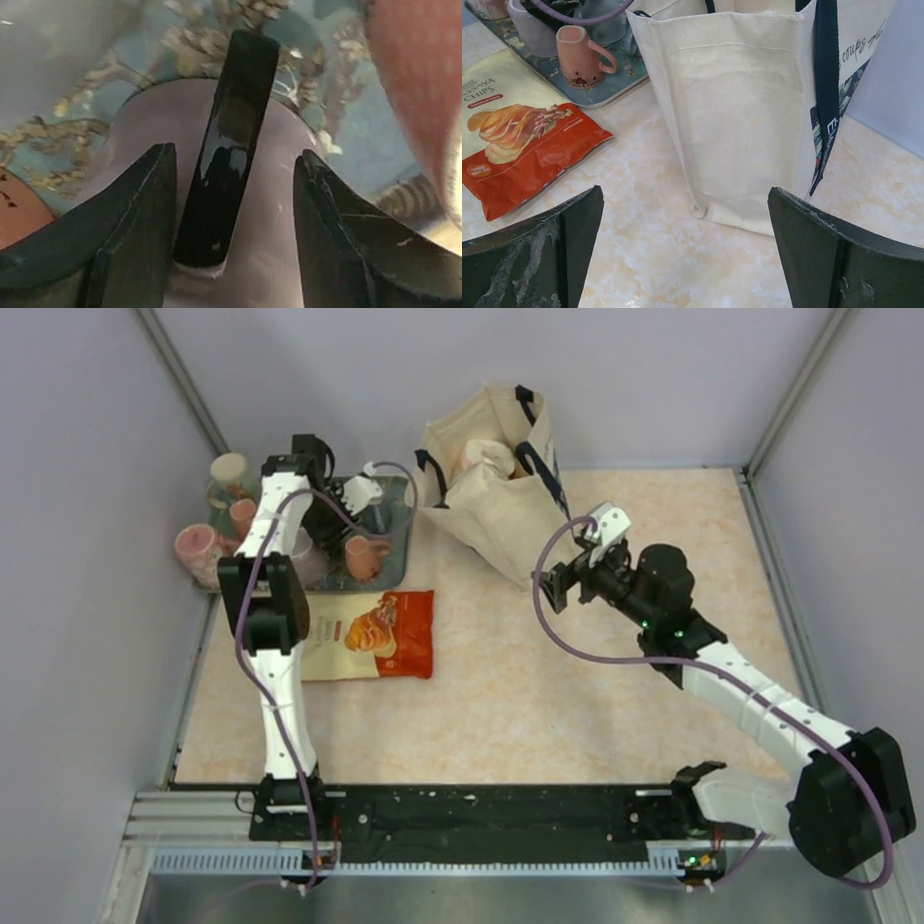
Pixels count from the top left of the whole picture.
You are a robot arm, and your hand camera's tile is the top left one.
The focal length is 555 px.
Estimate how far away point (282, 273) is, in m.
0.140
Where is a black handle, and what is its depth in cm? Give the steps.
Location: (230, 129)
Endpoints: (201, 146), (252, 160)
Apparent size = sqrt((252 - 201)^2 + (160 - 146)^2) = 53 px
Physical size ≈ 1.3 cm
Distance = focal length * physical size / apparent size = 555 * 1.3 / 53 = 13.6 cm
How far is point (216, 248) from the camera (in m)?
0.135
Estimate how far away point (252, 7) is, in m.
0.178
